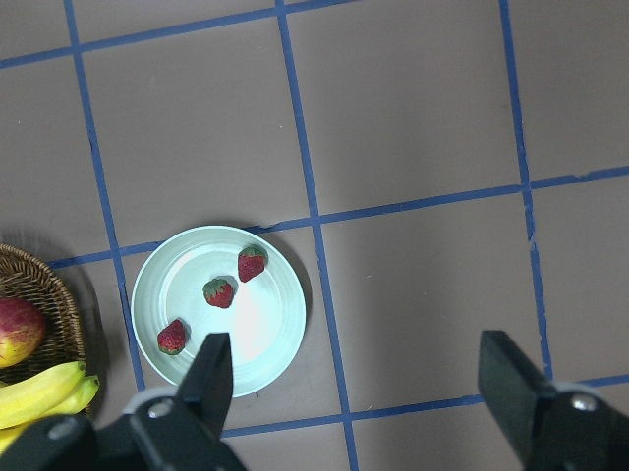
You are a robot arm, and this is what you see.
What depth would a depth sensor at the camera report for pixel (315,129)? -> around 514 millimetres
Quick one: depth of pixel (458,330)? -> around 528 millimetres
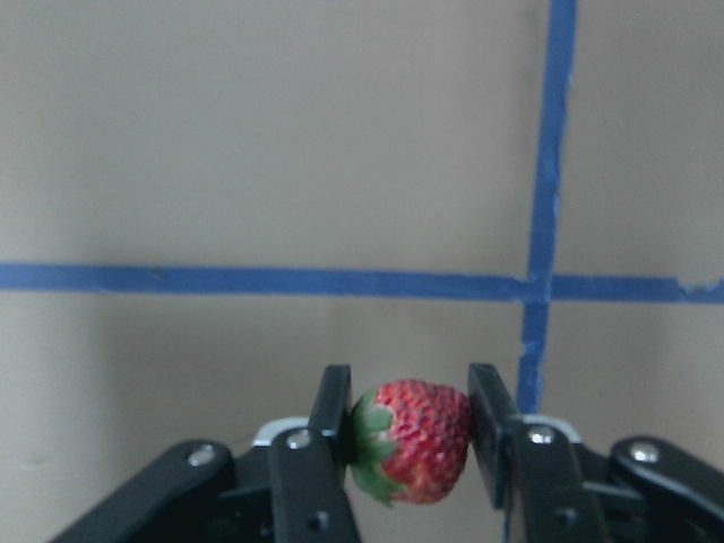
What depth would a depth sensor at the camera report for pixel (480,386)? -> around 139 millimetres
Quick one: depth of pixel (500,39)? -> around 179 millimetres
